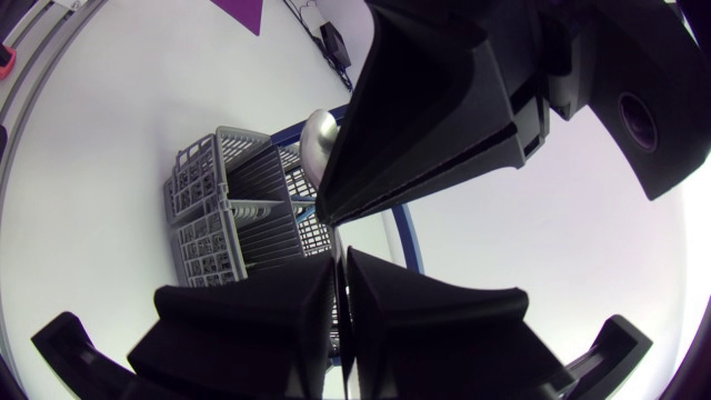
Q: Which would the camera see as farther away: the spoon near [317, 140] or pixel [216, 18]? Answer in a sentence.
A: Pixel [216, 18] is the more distant one.
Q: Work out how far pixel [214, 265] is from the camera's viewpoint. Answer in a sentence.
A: It's 16.5 centimetres away.
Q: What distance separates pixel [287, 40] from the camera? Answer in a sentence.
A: I'd say 64.3 centimetres.
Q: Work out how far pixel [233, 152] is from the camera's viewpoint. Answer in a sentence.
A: Its depth is about 22.8 centimetres.
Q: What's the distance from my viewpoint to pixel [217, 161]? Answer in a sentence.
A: The camera is 17.1 centimetres from pixel [217, 161].
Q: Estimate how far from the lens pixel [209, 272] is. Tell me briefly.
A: Looks like 16.9 centimetres.
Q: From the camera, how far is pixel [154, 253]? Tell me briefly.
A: Roughly 19.2 centimetres.
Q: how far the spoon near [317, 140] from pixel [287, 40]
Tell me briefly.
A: approx 70.0 centimetres
